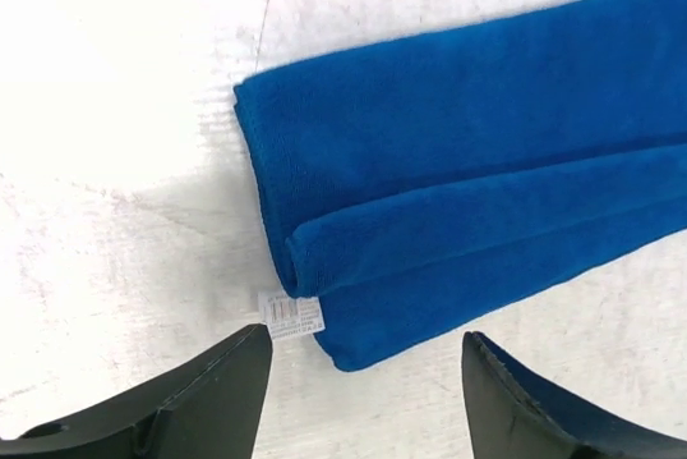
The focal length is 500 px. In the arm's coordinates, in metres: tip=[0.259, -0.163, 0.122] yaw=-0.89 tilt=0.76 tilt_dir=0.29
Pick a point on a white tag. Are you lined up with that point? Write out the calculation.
White tag: pixel (290, 317)
Spot straight below the gripper: (309, 286)
Error right in the picture ≈ -0.006 m
Error up in the picture ≈ -0.021 m
Picture right, in the arm's axes = (cos(yaw), sin(yaw)) = (cos(-0.89), sin(-0.89)) = (0.629, -0.777)
Picture up, in the arm's axes = (-sin(yaw), cos(yaw)) = (0.777, 0.629)
Move = error right · picture right + error up · picture up = -0.006 · (0.629, -0.777) + (-0.021) · (0.777, 0.629) = (-0.020, -0.009) m
Target = tip + move = (0.259, -0.163) + (-0.020, -0.009) = (0.239, -0.172) m
Length of the move = √((-0.020)² + (-0.009)²) = 0.022 m
Lined up (within 0.02 m)? 0.022 ≥ 0.02, so no
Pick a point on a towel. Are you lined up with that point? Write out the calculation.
Towel: pixel (447, 173)
Spot straight below the gripper: (309, 286)
Error right in the picture ≈ 0.075 m
Error up in the picture ≈ 0.050 m
Picture right, in the arm's axes = (cos(yaw), sin(yaw)) = (cos(-0.89), sin(-0.89)) = (0.629, -0.777)
Picture up, in the arm's axes = (-sin(yaw), cos(yaw)) = (0.777, 0.629)
Move = error right · picture right + error up · picture up = 0.075 · (0.629, -0.777) + 0.050 · (0.777, 0.629) = (0.086, -0.027) m
Target = tip + move = (0.259, -0.163) + (0.086, -0.027) = (0.345, -0.190) m
Length of the move = √(0.086² + (-0.027)²) = 0.090 m
Lined up (within 0.02 m)? 0.090 ≥ 0.02, so no
